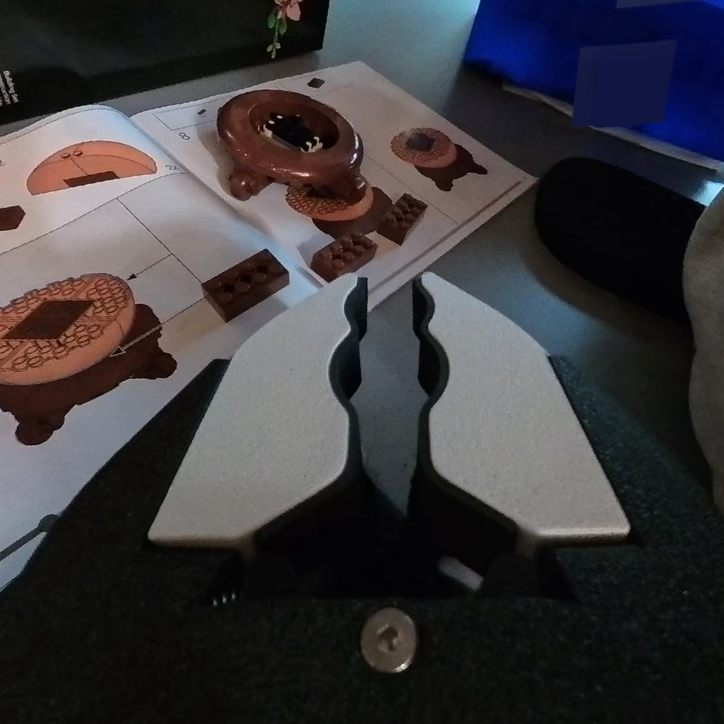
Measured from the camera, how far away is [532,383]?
8.8 cm

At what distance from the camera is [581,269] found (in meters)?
0.275

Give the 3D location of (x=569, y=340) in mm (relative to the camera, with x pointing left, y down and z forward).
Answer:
(-112, -13, 246)

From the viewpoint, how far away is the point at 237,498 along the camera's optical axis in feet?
0.239

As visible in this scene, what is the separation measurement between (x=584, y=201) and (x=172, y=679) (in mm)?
332

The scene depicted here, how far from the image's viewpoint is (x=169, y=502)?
0.239 feet

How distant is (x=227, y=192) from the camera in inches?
9.61

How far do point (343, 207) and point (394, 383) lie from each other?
11.3 centimetres

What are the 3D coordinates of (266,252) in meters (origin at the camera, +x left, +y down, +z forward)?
(0.040, -0.050, 0.204)

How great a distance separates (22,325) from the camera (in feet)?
0.602

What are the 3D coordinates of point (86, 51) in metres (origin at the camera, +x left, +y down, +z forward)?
(0.140, -0.161, 0.235)

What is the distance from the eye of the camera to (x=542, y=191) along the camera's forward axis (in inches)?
11.99

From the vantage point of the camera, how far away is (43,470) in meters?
0.161

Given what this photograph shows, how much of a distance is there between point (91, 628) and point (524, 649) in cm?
4.9

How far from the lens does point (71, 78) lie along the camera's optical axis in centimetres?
23.9
